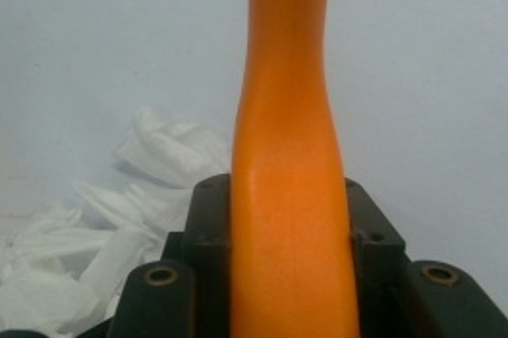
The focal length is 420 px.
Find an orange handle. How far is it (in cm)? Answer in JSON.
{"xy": [296, 331], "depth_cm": 7.0}
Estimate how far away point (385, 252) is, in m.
0.076
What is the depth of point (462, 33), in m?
0.231
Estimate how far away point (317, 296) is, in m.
0.072
